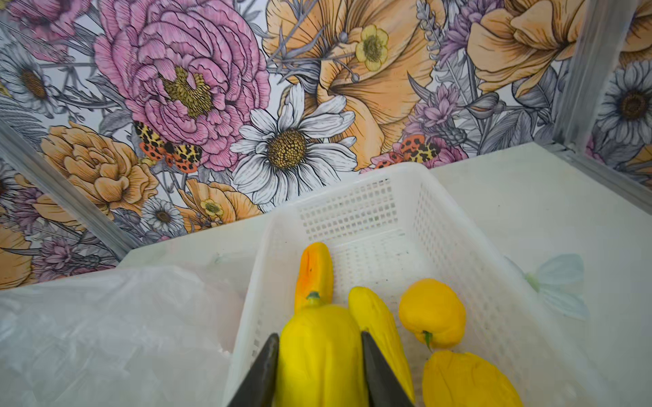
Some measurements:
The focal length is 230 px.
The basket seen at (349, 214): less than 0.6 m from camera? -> Yes.
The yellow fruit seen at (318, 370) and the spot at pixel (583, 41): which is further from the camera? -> spot at pixel (583, 41)
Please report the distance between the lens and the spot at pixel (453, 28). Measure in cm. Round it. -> 39
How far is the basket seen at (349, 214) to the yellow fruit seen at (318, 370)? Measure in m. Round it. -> 0.33
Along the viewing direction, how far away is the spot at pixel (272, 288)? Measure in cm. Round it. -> 31
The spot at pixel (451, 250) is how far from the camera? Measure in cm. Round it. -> 27
